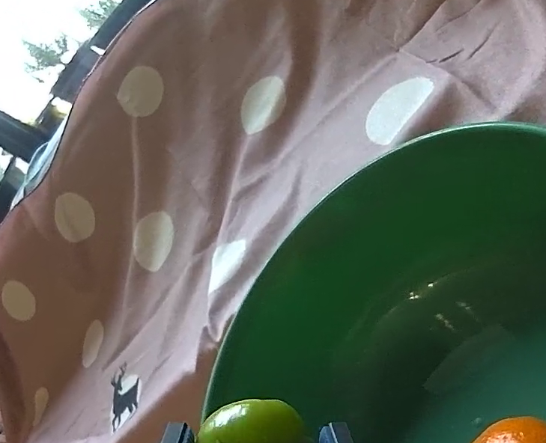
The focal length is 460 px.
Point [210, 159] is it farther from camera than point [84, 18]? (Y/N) N
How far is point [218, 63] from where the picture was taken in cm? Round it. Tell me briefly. Close to 51 centimeters.
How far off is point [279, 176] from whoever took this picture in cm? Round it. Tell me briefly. 42 centimeters, roughly.
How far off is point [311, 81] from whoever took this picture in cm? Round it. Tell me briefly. 45 centimeters, roughly.
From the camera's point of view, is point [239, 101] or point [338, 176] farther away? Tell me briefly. My answer is point [239, 101].
